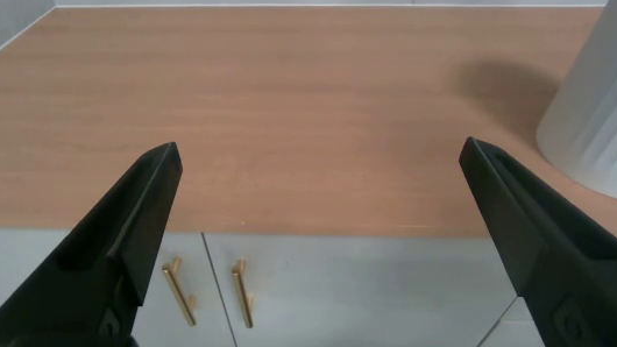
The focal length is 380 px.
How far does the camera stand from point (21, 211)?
1.275ft

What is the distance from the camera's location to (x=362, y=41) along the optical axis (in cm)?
69.5

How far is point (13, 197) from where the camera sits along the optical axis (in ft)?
1.32

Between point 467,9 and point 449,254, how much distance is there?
0.62m

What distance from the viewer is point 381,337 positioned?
639mm

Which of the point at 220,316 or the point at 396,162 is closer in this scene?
the point at 396,162

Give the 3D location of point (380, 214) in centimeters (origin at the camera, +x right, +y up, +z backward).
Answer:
(7.4, -4.2, -39.1)

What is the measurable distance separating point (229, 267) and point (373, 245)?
0.17 m

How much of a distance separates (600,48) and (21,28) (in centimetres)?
94.0

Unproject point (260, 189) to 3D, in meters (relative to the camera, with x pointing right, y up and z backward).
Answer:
(-0.053, -0.017, -0.414)

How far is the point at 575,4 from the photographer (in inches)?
32.99

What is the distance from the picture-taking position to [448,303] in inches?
21.20

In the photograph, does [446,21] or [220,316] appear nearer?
[220,316]

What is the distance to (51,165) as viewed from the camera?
0.44 metres

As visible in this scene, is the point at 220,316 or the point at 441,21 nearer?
the point at 220,316

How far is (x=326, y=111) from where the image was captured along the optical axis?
0.53m

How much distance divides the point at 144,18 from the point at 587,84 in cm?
77.0
